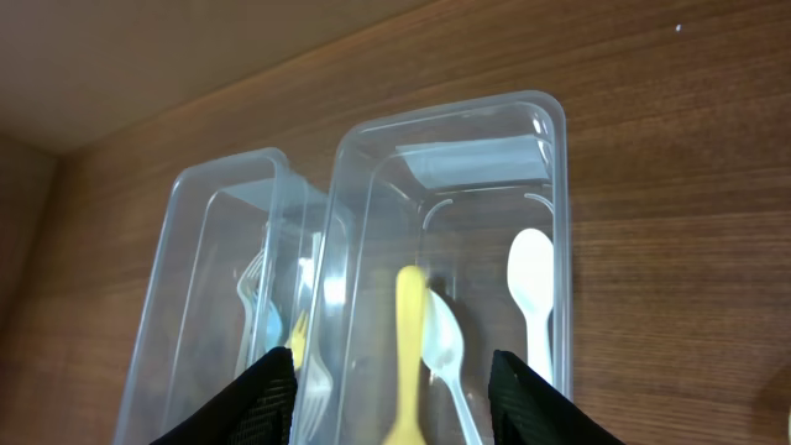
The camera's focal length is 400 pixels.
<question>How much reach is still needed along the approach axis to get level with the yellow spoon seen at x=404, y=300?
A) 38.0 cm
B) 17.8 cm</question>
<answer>B) 17.8 cm</answer>
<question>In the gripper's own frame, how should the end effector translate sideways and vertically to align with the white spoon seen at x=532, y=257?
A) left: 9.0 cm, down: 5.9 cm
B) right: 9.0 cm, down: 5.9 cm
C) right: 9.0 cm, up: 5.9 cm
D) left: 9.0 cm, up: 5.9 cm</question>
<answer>B) right: 9.0 cm, down: 5.9 cm</answer>
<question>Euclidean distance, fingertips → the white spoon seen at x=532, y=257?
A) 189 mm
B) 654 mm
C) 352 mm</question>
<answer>A) 189 mm</answer>
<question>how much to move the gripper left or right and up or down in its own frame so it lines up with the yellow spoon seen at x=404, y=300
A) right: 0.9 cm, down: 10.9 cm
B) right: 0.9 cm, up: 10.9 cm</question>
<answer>A) right: 0.9 cm, down: 10.9 cm</answer>
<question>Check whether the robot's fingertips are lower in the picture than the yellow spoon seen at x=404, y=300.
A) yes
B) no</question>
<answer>A) yes</answer>
